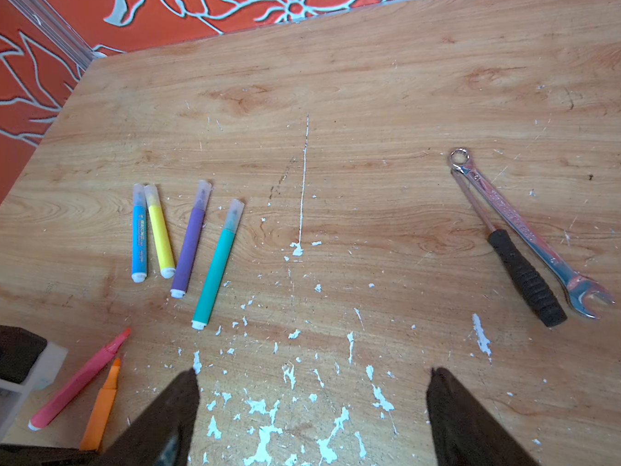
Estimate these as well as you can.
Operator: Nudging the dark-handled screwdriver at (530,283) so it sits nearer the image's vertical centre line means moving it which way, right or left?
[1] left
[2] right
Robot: 1
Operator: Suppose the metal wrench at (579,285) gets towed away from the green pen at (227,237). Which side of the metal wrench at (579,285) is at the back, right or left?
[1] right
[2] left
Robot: 2
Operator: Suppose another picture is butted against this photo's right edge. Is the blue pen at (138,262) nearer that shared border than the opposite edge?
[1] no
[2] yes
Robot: 1
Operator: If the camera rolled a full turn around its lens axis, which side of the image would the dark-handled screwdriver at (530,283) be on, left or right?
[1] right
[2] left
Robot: 1
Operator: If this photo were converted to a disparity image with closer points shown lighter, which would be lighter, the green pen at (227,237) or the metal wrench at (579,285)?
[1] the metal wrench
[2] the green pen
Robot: 1
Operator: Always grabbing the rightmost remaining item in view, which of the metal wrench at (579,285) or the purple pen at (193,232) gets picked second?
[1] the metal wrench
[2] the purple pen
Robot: 2
